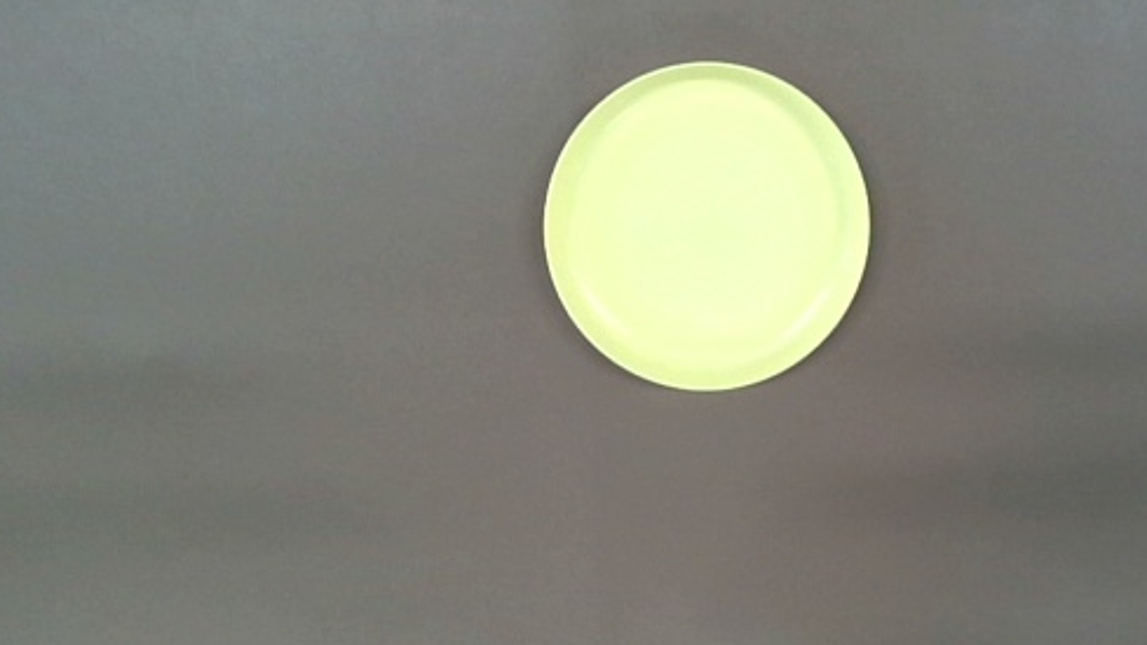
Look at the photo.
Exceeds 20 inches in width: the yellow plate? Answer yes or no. no
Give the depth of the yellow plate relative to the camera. Depth: 20.5 inches.
